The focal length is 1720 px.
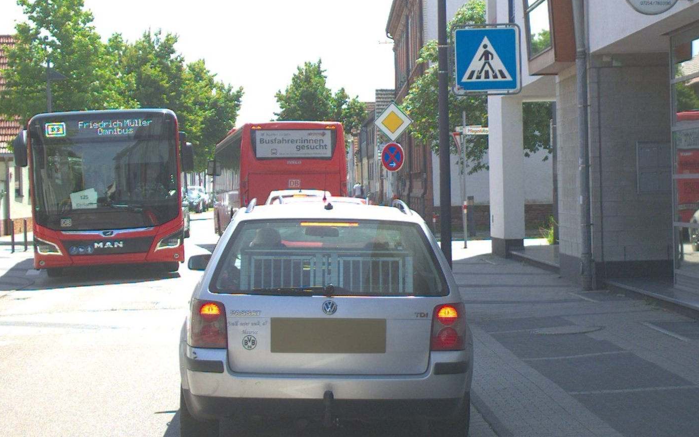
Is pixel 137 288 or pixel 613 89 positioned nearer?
pixel 613 89

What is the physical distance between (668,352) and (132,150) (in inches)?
635

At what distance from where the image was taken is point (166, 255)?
2950 centimetres

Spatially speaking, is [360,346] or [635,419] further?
[635,419]

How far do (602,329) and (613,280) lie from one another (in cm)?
587

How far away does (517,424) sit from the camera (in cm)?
1123

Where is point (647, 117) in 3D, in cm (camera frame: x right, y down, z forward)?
(403, -135, 2324)

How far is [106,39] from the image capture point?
56256mm

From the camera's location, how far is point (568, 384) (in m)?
13.1

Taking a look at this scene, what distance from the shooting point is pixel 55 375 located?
14.6 metres

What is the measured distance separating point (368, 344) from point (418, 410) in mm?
451

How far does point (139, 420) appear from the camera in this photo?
38.1 feet

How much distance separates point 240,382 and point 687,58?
12279 mm

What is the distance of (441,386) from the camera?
9.37 metres

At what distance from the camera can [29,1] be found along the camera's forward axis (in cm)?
5800

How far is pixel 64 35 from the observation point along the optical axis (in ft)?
190

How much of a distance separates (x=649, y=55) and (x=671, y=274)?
2.96 m

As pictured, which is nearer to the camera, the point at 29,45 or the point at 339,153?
the point at 339,153

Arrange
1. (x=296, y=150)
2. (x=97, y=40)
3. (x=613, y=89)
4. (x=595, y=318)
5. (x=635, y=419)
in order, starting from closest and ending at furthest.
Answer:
(x=635, y=419) → (x=595, y=318) → (x=613, y=89) → (x=296, y=150) → (x=97, y=40)

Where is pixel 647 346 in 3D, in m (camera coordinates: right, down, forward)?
(2.71, 1.16, 15.64)

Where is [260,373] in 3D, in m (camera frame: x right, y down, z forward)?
(-0.48, 0.84, 9.42)

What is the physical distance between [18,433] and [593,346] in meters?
6.57

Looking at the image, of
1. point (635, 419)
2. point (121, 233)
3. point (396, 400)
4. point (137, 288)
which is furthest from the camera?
point (121, 233)
